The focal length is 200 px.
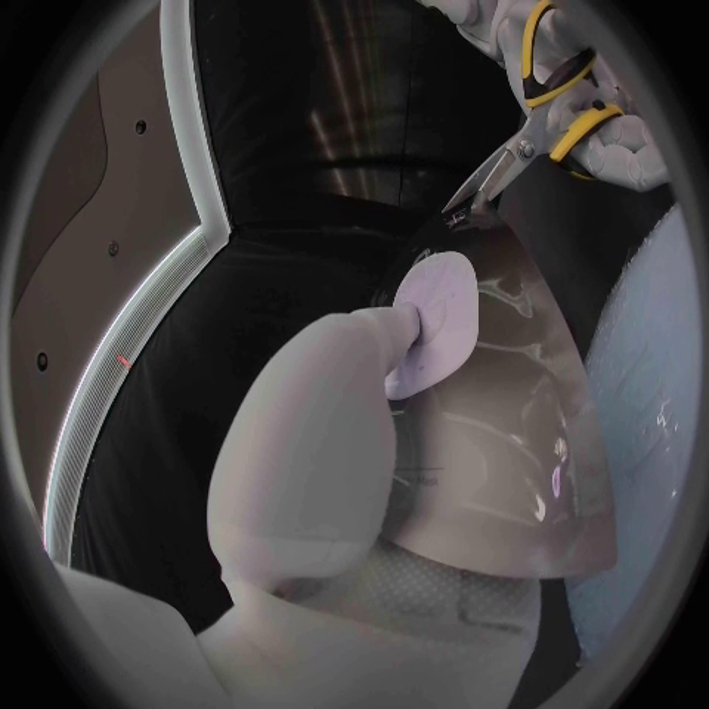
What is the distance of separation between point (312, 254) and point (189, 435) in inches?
37.42

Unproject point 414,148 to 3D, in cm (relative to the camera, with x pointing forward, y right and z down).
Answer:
(71.3, 26.3, -76.3)

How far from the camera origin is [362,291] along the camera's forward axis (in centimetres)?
91.4

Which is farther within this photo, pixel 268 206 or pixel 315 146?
pixel 268 206

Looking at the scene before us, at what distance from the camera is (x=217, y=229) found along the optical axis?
114.8cm

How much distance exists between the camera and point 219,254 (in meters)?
1.202

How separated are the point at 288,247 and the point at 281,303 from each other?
0.428 metres

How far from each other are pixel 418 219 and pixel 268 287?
2.769ft

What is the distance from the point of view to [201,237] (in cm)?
103.9

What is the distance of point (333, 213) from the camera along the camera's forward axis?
104.8 centimetres

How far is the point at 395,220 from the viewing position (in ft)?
3.231

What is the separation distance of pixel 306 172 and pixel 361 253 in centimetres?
48.6

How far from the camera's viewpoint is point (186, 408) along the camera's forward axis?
637 mm

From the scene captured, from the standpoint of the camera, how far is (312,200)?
1.017m

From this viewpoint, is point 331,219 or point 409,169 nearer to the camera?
point 409,169

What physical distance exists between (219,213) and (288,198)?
1.928 feet

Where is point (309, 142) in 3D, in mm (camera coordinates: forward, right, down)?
(790, -244, -875)

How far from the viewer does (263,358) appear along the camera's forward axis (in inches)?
29.42

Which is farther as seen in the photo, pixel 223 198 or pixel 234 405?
pixel 223 198

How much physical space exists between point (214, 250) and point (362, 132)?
119.2cm

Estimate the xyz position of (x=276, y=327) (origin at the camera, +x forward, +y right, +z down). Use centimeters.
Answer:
(82.7, -34.9, -10.0)
